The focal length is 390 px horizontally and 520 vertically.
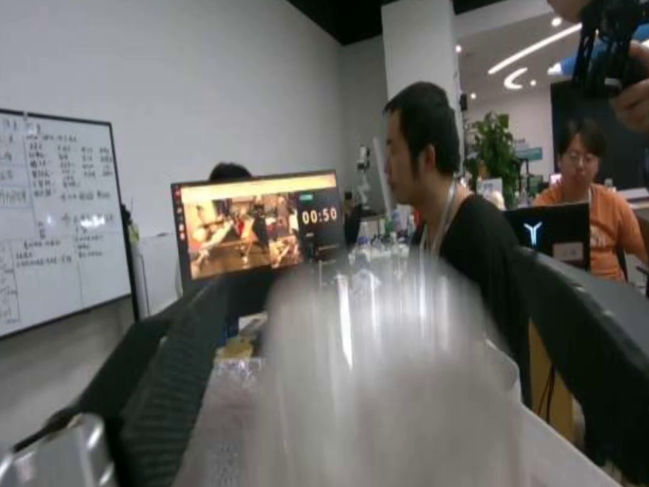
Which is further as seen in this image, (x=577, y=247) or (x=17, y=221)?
(x=17, y=221)

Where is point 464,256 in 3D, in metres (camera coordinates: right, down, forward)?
(0.345, 0.024, 0.952)

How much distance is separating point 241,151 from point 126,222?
5.121 feet

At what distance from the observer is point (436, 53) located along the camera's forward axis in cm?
555.7

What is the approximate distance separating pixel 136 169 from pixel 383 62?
4.296 metres

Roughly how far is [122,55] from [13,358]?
1.652m

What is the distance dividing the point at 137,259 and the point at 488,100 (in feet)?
17.739

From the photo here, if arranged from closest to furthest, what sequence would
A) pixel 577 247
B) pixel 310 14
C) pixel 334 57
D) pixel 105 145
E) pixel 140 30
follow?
pixel 577 247 < pixel 105 145 < pixel 140 30 < pixel 310 14 < pixel 334 57

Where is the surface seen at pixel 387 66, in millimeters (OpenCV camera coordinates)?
(940, -1971, 5767)

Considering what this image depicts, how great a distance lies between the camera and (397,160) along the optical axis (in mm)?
1058

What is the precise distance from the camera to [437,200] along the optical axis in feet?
3.436

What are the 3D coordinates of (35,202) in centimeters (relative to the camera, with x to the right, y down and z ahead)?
(-159.0, -17.0, 216.8)

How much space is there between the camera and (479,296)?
92.6 cm

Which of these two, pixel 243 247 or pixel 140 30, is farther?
pixel 140 30

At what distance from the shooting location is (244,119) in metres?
4.142

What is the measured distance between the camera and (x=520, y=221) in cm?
134.2

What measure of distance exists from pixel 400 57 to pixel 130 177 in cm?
421.4

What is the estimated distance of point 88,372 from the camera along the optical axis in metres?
2.603

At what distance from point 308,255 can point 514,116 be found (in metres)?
5.625

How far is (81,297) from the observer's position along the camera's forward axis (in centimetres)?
240.4

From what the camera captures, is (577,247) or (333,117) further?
(333,117)

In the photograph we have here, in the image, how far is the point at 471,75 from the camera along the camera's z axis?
6158 millimetres

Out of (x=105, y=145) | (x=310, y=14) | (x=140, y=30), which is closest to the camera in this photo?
(x=105, y=145)
